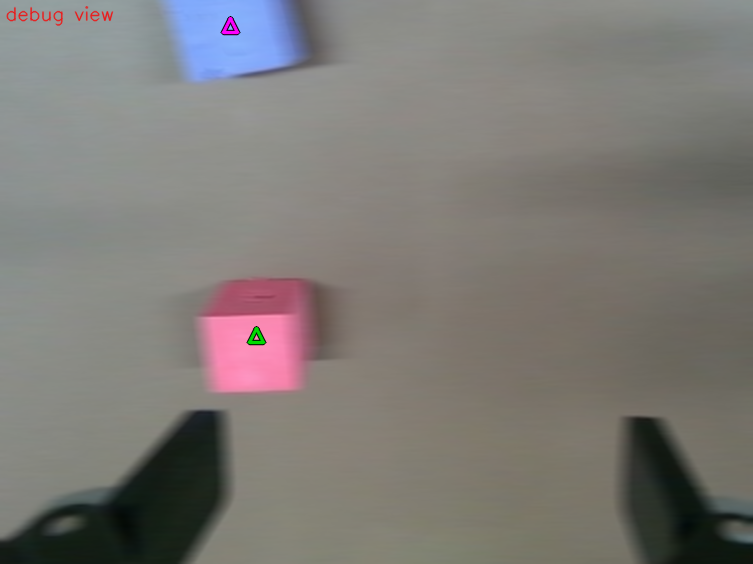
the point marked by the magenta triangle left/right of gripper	left
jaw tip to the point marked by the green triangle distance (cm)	32.8
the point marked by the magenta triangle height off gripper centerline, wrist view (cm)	14.4 up
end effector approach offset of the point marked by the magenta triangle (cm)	25.4
